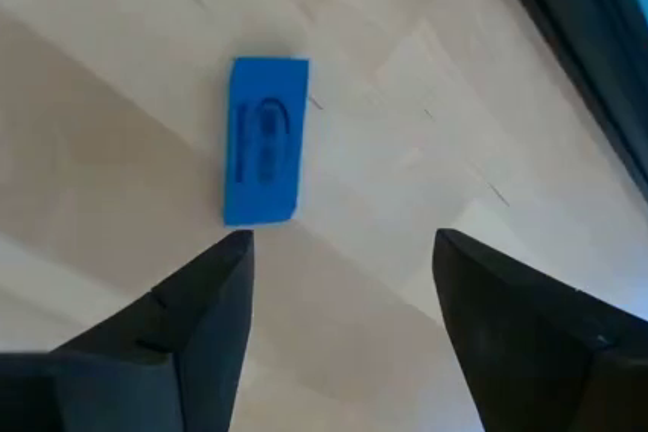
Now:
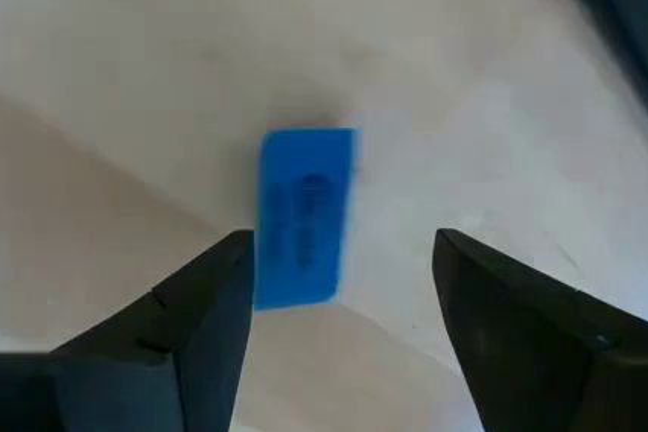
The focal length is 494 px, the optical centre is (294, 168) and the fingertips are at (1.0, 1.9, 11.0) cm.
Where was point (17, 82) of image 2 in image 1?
[24, 6]
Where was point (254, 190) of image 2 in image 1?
[224, 110]
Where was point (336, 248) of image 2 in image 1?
[296, 170]
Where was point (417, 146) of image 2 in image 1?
[362, 81]
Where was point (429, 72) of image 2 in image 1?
[371, 17]
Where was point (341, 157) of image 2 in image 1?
[298, 85]
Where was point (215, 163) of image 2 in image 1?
[190, 85]
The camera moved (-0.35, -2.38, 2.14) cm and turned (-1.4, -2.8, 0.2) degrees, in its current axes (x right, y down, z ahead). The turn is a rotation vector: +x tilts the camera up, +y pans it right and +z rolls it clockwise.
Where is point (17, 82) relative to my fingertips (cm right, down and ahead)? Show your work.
In image 1: (24, 6)
Lens distortion: small
Without the rotation = (24, 6) rotated by (1.4, 2.8, -0.2) degrees = (52, -2)
Shift in y = -2 - 82 = -84 px
Pixels from centre = -2 - 168 = -170 px
Depth = (focal length · move down - pixels from centre · move ahead) / shift = (494 · (-2.38) - (-170) · 2.14) / (-84) = (-1175.72 - (-363.8)) / (-84) = -811.92 / (-84) = 9.7 cm
Right of the camera = (x - centre x) · depth / focal length = (17 - 294) · 9.7 / 494 = -5.4 cm
Down from the camera = (y - centre y) · depth / focal length = (82 - 168) · 9.7 / 494 = -1.7 cm
From the fingertips = (right, down, depth) - fingertips = (-5.4, -1.7, 9.7) - (1.0, 1.9, 11.0) = (-6.4, -3.6, -1.3) cm
Between the fingers? no
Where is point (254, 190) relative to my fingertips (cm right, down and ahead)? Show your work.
In image 1: (224, 110)
Lens distortion: small
Without the rotation = (224, 110) rotated by (1.4, 2.8, -0.2) degrees = (248, 98)
Shift in y = 98 - 190 = -92 px
Pixels from centre = 98 - 168 = -70 px
Depth = (focal length · move down - pixels from centre · move ahead) / shift = (494 · (-2.38) - (-70) · 2.14) / (-92) = (-1175.72 - (-149.8)) / (-92) = -1025.92 / (-92) = 11.2 cm
Right of the camera = (x - centre x) · depth / focal length = (254 - 294) · 11.2 / 494 = -0.9 cm
Down from the camera = (y - centre y) · depth / focal length = (190 - 168) · 11.2 / 494 = 0.5 cm
From the fingertips = (right, down, depth) - fingertips = (-0.9, 0.5, 11.2) - (1.0, 1.9, 11.0) = (-1.9, -1.4, 0.2) cm
Between the fingers? maybe
